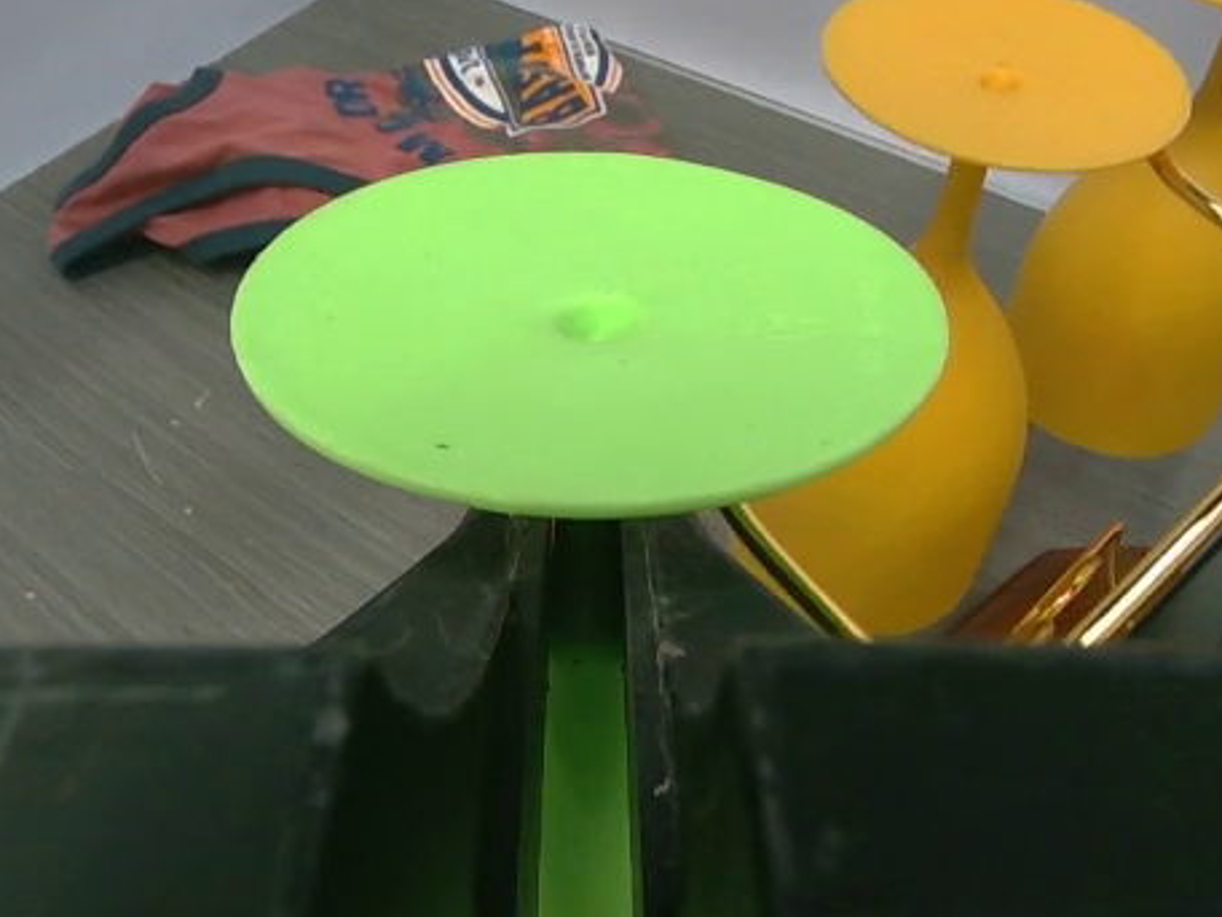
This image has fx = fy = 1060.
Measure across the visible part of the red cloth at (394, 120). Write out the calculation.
True span ≈ 34.6 cm
Endpoints: (57, 201), (620, 67)
Span in the image = √((620 - 57)² + (201 - 67)²) = 579 px
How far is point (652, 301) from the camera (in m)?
0.117
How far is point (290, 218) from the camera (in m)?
0.559
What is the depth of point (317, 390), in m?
0.100
